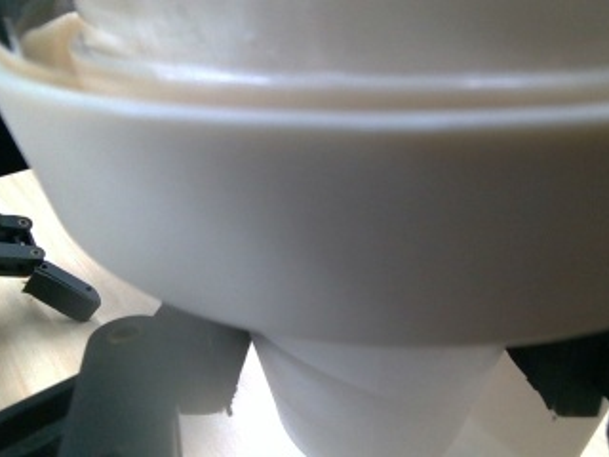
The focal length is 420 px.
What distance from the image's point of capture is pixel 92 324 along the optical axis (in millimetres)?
271

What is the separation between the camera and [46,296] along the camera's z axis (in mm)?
262

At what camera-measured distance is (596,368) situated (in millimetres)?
70

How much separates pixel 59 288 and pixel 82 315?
0.86 inches

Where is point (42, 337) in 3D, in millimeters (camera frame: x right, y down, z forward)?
(-160, 67, 265)

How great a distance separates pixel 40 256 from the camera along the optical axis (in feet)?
0.85

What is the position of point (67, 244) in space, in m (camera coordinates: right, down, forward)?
(-0.199, 0.014, 0.363)

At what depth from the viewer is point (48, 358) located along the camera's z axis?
9.85 inches

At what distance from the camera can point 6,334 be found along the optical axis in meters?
0.27

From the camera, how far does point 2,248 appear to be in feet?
0.81

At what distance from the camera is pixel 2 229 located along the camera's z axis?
25.5cm

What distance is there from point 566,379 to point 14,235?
0.29 m

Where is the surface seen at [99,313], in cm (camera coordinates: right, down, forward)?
(-13.4, 5.6, 28.2)

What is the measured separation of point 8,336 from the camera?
0.27 m
